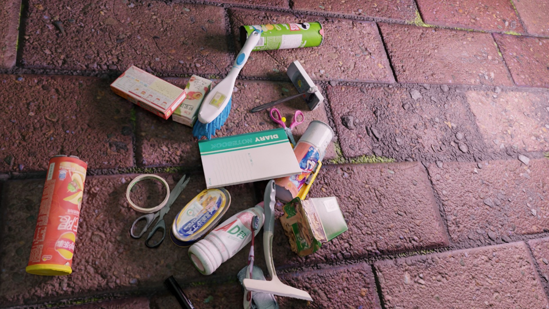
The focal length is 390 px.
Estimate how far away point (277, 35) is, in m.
1.050
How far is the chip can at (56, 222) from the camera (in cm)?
73.3
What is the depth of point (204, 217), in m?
0.799
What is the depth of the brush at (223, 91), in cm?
95.2
